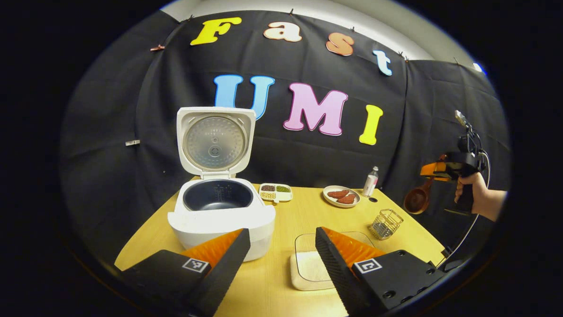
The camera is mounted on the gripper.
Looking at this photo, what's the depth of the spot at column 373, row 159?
89 cm
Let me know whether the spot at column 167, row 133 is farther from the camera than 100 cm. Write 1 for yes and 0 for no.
0
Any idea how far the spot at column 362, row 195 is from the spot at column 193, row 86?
122 cm
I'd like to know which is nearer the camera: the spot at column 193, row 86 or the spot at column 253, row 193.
The spot at column 253, row 193
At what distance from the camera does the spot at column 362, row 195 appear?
78 cm
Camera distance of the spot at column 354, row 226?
50 cm
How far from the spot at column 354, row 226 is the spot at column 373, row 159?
59 cm
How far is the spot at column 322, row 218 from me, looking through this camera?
56 cm
